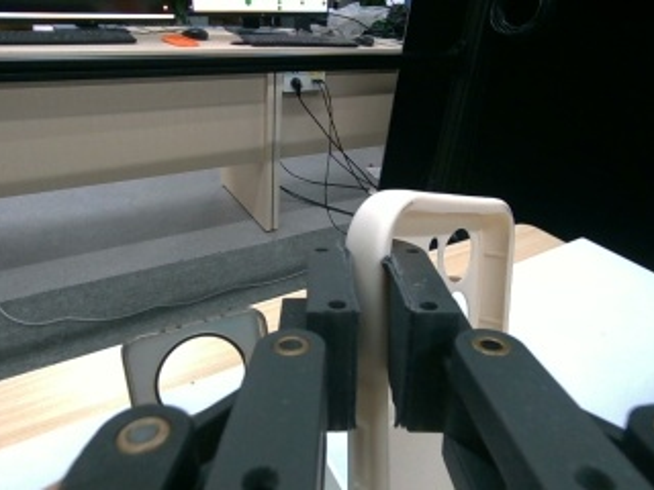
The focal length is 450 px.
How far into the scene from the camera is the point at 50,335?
4.300ft

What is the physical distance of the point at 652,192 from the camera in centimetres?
105.3

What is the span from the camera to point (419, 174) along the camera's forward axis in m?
1.639

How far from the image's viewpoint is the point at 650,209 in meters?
1.066

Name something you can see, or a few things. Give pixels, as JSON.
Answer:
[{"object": "case", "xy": [464, 231]}]

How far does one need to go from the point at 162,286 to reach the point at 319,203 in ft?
2.997

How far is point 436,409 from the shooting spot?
81 millimetres

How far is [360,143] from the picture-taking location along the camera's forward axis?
1.920m

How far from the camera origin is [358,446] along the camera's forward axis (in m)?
0.101

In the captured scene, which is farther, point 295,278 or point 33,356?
point 295,278

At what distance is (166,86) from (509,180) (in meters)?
1.145

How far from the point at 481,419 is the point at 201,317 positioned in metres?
1.454

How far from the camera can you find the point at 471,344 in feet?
0.233

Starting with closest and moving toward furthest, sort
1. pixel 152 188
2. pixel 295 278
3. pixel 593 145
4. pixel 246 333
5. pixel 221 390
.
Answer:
pixel 246 333, pixel 221 390, pixel 593 145, pixel 295 278, pixel 152 188

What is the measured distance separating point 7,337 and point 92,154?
24.14 inches

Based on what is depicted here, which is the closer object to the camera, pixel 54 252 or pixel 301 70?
pixel 301 70

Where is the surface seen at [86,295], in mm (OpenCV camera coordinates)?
(-805, 168, 1478)

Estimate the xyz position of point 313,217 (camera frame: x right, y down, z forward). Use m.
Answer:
(-0.062, -0.128, 2.075)
